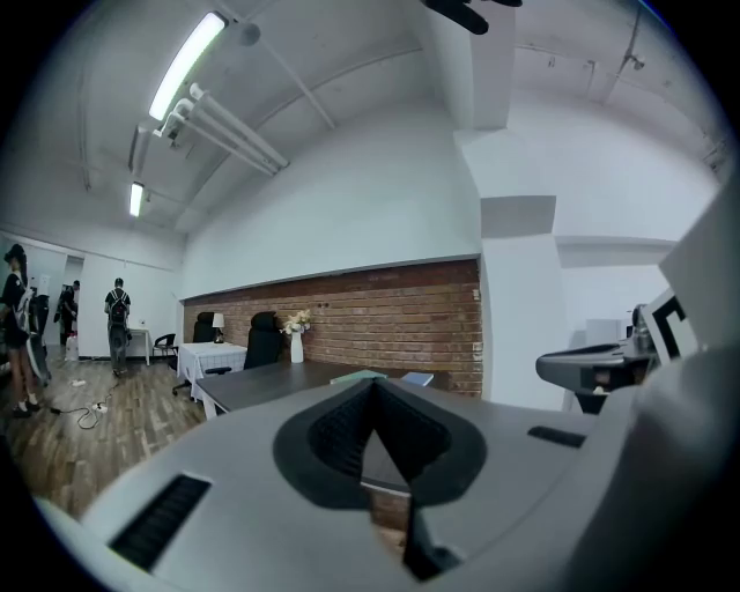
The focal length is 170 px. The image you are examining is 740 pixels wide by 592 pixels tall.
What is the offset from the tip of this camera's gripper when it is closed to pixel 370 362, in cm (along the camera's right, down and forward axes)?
(-2.2, 39.7, 102.0)

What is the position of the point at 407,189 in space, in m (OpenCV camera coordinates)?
(0.227, -0.695, 1.021)

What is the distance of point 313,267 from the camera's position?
1.230 m

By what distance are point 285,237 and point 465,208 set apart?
55.36 inches

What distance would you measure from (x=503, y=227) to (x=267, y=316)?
5.935 feet

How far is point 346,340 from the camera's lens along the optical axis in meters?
1.217

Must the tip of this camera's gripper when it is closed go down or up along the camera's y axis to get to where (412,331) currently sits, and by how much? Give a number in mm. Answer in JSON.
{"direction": "down", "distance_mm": 168}

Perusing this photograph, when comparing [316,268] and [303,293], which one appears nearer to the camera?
[316,268]

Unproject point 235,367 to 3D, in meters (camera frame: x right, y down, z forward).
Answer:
(-1.343, 0.700, 1.380)

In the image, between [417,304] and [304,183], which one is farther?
[304,183]

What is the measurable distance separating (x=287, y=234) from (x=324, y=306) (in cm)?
73.3

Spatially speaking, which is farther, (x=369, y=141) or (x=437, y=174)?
(x=369, y=141)

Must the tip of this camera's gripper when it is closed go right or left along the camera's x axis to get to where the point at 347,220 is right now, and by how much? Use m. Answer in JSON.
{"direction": "left", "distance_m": 0.185}

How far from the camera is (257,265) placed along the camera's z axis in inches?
60.04

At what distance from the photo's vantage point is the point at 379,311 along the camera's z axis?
114.9 cm

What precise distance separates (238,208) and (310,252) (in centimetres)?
171.4

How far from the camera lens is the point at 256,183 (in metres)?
1.801

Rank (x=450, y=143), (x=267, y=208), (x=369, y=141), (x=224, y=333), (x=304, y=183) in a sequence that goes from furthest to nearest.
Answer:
1. (x=224, y=333)
2. (x=267, y=208)
3. (x=304, y=183)
4. (x=369, y=141)
5. (x=450, y=143)

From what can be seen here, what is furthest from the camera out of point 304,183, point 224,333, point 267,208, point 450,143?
point 224,333

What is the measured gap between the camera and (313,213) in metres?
1.299

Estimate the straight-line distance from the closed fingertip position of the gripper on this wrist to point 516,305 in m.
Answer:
0.895

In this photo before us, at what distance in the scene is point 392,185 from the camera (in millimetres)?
1064

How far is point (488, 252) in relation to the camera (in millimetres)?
771

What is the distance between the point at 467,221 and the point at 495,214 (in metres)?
0.194

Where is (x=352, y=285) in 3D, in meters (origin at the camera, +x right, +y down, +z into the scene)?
(-0.148, -0.077, 1.248)

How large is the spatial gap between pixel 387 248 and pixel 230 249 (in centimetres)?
206.7

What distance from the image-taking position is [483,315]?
87.7cm
